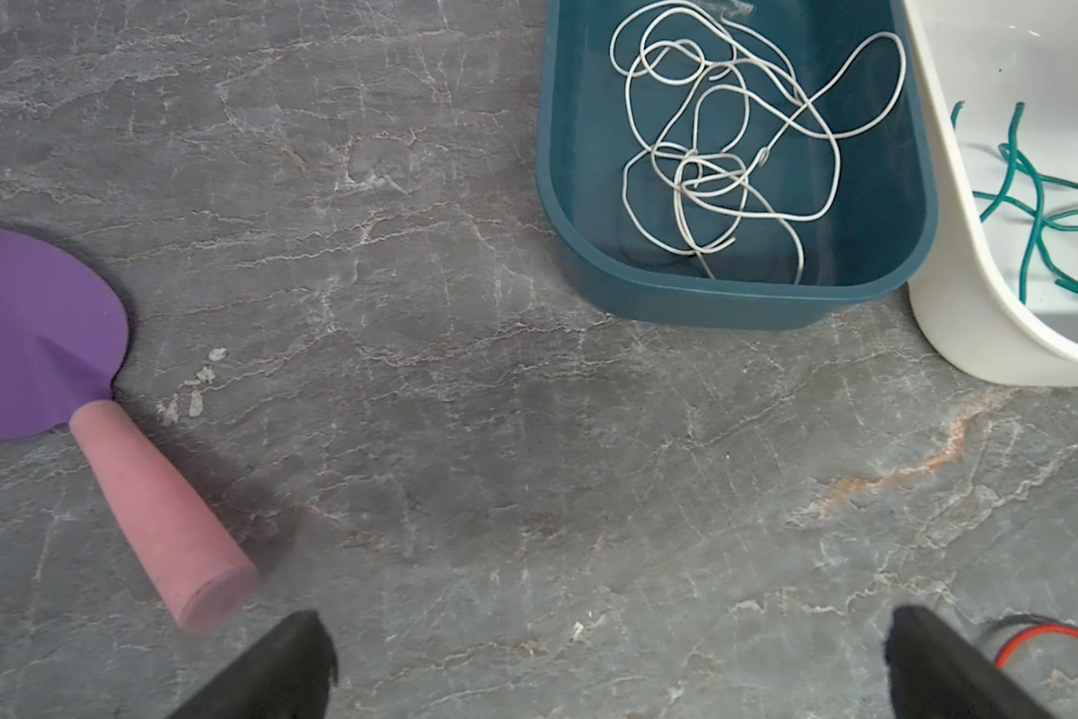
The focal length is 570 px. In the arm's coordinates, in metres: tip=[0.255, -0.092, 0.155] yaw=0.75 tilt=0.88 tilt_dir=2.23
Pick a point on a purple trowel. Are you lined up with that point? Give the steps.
Purple trowel: pixel (9, 316)
Going straight down, the gripper lands at: (552, 613)
Error right in the picture ≈ -0.232 m
Error up in the picture ≈ 0.109 m
Picture right, in the arm's axes = (cos(yaw), sin(yaw)) = (cos(0.75), sin(0.75)) = (0.732, 0.682)
Picture up, in the arm's axes = (-sin(yaw), cos(yaw)) = (-0.682, 0.732)
Move = error right × picture right + error up × picture up = -0.232 × (0.732, 0.682) + 0.109 × (-0.682, 0.732) = (-0.244, -0.078) m
Goal = tip + move = (0.255, -0.092) + (-0.244, -0.078) = (0.011, -0.170) m
Distance to move = √((-0.244)² + (-0.078)²) = 0.256 m
Lined up (within 0.02 m)? 0.256 ≥ 0.02, so no
